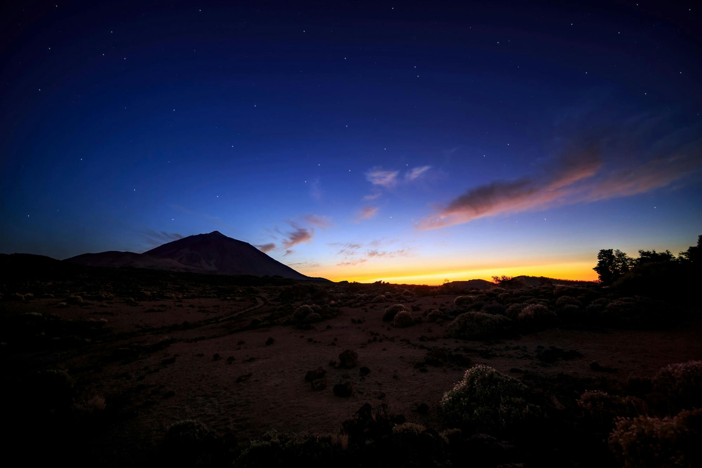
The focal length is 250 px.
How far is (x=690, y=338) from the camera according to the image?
9703 millimetres

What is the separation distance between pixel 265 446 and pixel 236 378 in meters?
6.33

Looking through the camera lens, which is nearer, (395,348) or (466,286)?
(395,348)

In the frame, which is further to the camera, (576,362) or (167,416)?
(576,362)

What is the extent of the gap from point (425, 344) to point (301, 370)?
6.50 meters

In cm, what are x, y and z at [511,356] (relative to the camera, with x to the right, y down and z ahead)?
(656, 499, 1020)

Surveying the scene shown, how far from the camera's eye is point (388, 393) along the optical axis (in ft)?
26.5

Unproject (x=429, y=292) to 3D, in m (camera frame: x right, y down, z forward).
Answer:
(11.35, 8.44, 36.00)

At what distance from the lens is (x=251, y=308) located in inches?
1271

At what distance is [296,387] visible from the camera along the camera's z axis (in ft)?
29.5

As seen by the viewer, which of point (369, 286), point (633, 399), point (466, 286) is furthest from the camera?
point (369, 286)

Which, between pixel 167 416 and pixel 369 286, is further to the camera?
pixel 369 286

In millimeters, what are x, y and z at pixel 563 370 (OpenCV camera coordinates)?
(7128, 4560, 8367)

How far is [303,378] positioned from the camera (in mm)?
9734

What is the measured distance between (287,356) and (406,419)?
7917mm

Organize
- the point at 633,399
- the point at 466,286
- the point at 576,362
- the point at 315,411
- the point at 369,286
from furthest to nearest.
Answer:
the point at 369,286
the point at 466,286
the point at 576,362
the point at 315,411
the point at 633,399

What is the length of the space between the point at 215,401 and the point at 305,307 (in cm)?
1399

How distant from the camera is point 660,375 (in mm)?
5730

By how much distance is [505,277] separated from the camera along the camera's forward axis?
38.9 meters

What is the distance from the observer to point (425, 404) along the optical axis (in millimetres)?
6797

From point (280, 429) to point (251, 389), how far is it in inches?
125

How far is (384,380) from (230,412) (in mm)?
5079

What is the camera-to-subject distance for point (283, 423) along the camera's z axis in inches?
259
